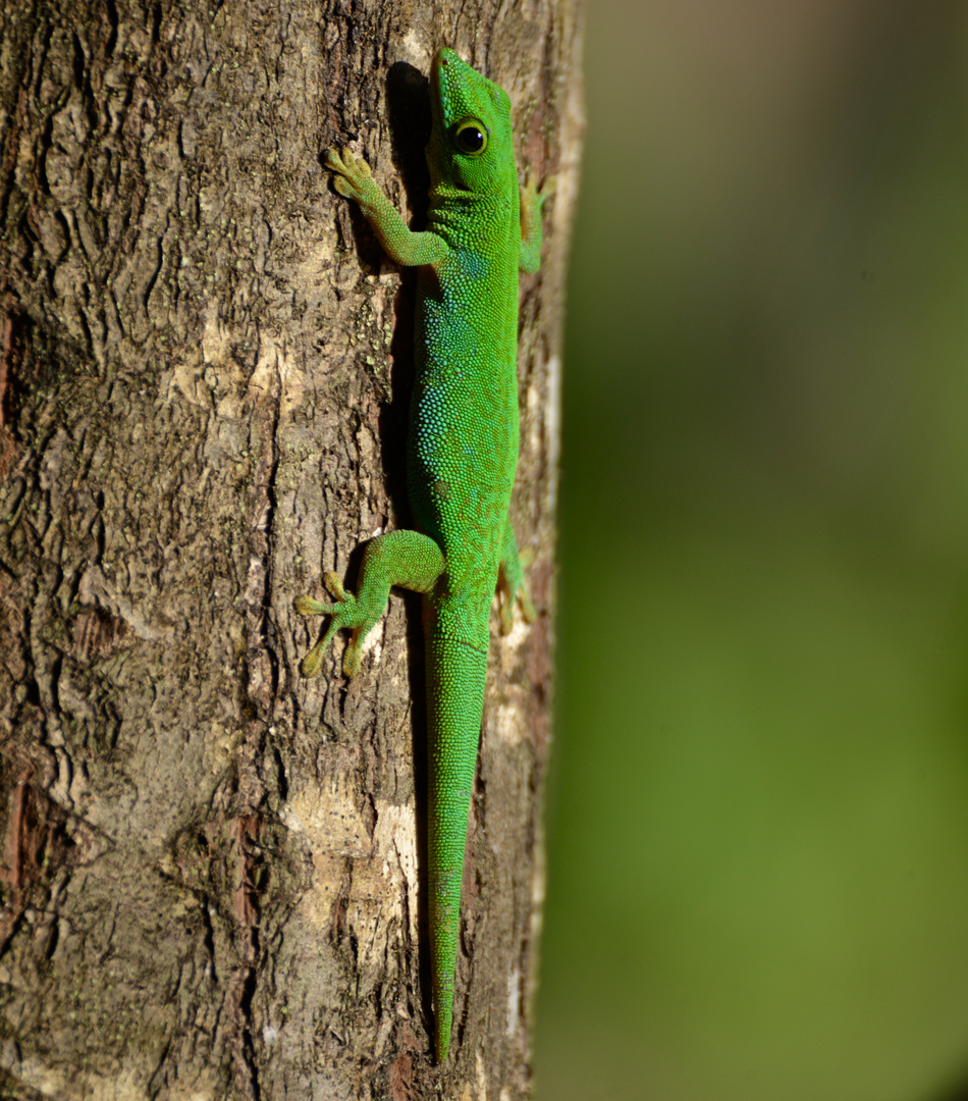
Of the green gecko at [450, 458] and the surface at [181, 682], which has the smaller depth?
the surface at [181, 682]
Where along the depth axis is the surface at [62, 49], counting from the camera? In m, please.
0.103 m
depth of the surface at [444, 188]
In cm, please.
13.4 cm
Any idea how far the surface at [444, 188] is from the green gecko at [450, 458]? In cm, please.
3.8 cm
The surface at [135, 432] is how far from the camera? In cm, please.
10.7 cm
